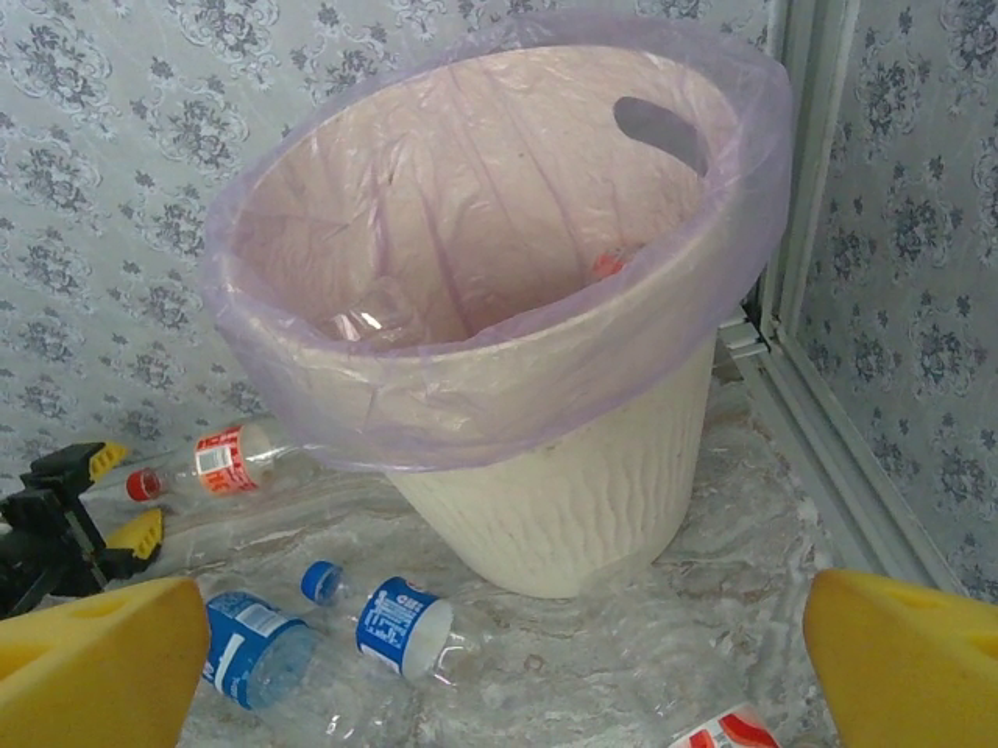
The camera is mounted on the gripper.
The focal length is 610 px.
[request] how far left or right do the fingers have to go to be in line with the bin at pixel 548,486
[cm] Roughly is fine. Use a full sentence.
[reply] To be in line with the bin at pixel 548,486, the fingertips should slide 2cm right.
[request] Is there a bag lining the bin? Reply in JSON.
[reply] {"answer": "yes"}
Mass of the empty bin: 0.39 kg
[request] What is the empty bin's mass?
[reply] 0.39 kg
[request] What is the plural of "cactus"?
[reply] Cacti or cactuses
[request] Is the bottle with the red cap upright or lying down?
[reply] Lying down
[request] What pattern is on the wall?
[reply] The wall has a grey floral pattern.
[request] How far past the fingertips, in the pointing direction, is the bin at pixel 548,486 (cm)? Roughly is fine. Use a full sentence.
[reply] Counting only the direction the gripper points, the bin at pixel 548,486 is ahead of the jaw tips by 18cm.
